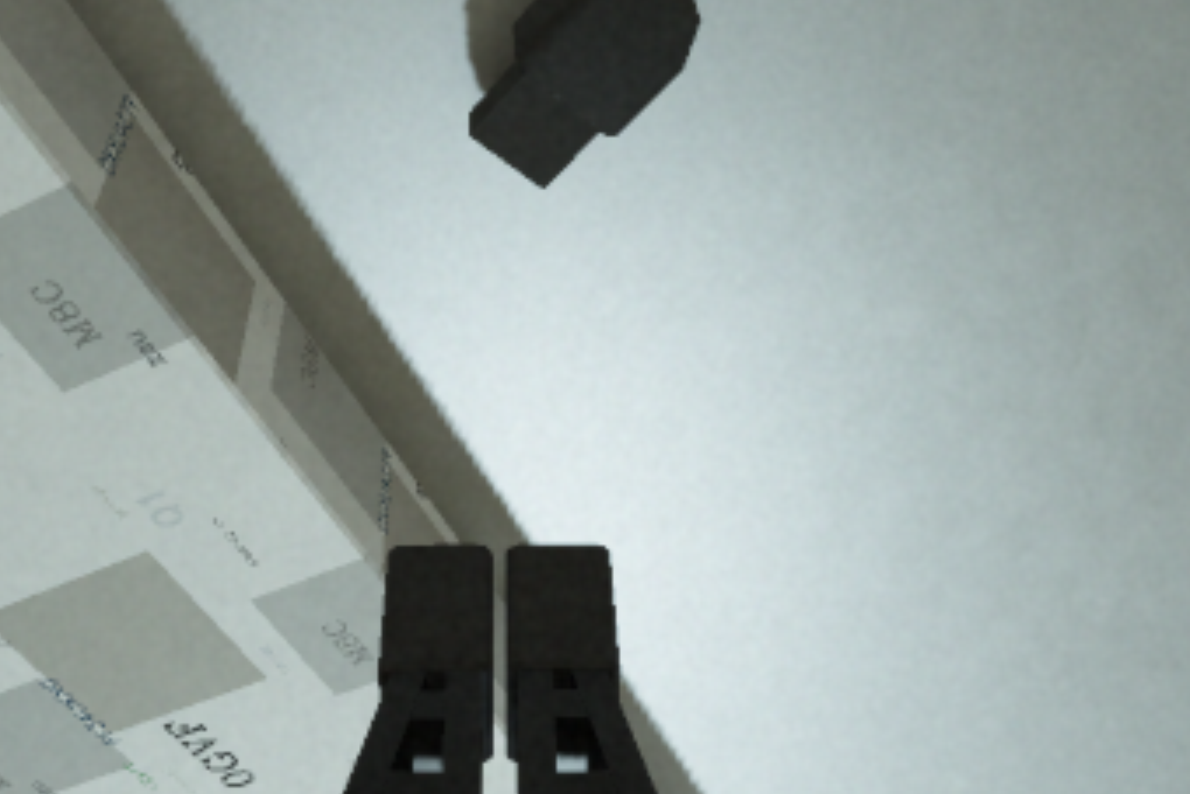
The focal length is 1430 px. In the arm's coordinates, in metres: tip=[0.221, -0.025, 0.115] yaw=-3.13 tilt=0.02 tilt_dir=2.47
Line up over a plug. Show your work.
Plug: at (586, 57)
Spot straight below the gripper: (487, 121)
Gap right in the image ≈ 0.013 m
Gap up in the image ≈ 0.011 m
Image right, in the arm's axes = (cos(yaw), sin(yaw)) = (cos(-3.13), sin(-3.13)) = (-1.000, -0.012)
Image up, in the arm's axes = (-sin(yaw), cos(yaw)) = (0.012, -1.000)
Move = gap right · image right + gap up · image up = 0.013 · (-1.000, -0.012) + 0.011 · (0.012, -1.000) = (-0.013, -0.011) m
New position = tip + move = (0.221, -0.025) + (-0.013, -0.011) = (0.208, -0.036) m
Length of the move = √((-0.013)² + (-0.011)²) = 0.017 m
Lined up before the move (within 0.02 m)? 0.017 < 0.02, so yes
